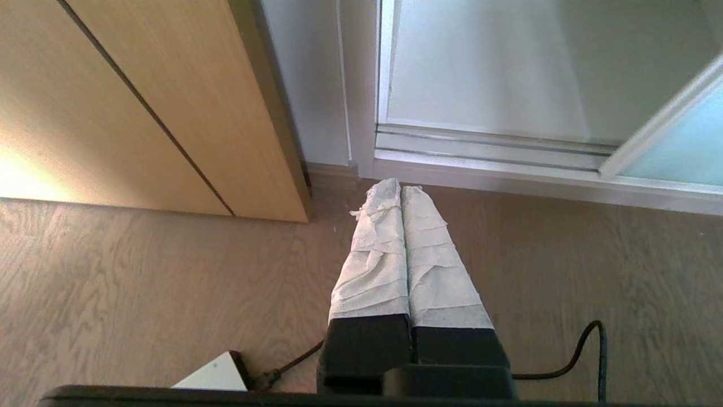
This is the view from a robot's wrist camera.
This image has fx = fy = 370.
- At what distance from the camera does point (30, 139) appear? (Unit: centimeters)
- 53.6 centimeters
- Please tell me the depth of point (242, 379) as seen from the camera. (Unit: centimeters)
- 59.4 centimeters
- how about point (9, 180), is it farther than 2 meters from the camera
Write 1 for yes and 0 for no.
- 0
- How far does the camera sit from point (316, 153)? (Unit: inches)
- 28.2 inches
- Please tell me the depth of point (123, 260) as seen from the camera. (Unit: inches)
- 28.3 inches
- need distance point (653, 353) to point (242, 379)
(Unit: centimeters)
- 72.0 centimeters
